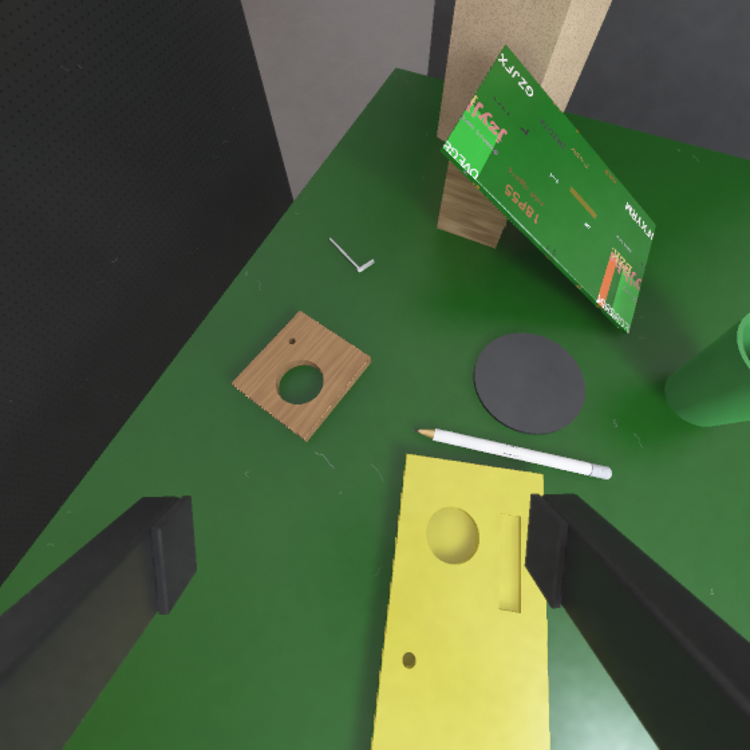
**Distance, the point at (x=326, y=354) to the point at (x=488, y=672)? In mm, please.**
234

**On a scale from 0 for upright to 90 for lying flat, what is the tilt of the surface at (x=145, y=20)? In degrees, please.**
0

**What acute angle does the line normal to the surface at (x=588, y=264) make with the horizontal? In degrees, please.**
60

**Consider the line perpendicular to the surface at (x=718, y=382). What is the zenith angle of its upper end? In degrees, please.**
82

